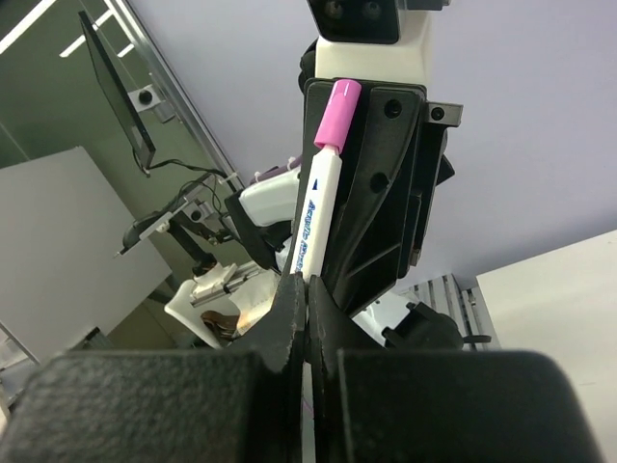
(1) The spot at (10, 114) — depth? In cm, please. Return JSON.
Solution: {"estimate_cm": 232}
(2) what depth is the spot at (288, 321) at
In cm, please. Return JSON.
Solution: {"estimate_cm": 10}
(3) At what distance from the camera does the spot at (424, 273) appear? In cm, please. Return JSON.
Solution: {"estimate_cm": 77}
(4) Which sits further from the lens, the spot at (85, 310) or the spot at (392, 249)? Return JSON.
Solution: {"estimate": "spot at (85, 310)"}
